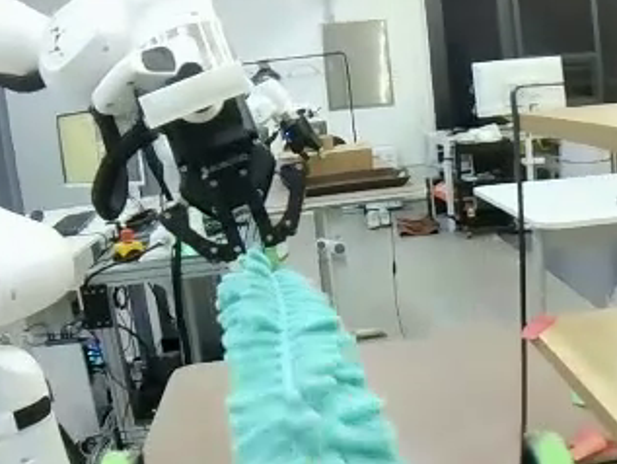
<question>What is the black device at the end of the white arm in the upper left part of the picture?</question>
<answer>A robotic gripper</answer>
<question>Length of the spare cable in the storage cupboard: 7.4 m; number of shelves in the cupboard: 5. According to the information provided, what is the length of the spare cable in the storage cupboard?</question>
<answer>7.4 m</answer>
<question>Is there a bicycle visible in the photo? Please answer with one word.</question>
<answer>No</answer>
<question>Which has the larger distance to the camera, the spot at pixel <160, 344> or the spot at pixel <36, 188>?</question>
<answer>The spot at pixel <36, 188></answer>
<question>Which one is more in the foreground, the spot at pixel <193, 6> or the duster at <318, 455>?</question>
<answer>The duster at <318, 455></answer>
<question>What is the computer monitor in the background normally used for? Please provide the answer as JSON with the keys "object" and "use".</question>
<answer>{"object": "computer monitor", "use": "displaying visual output from a computer"}</answer>
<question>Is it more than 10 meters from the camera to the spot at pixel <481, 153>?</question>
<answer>No</answer>
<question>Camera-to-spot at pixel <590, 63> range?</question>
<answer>6.8 meters</answer>
